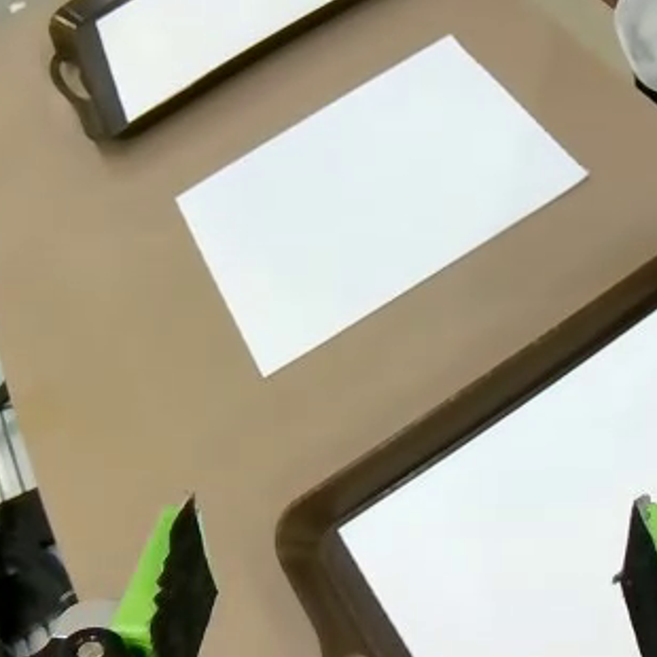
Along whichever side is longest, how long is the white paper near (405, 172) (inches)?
11.5 inches

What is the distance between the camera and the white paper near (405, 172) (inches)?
24.6 inches

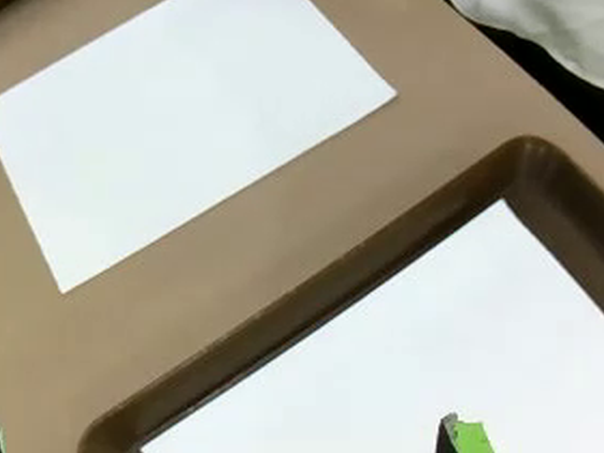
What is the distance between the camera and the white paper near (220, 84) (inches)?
24.6 inches

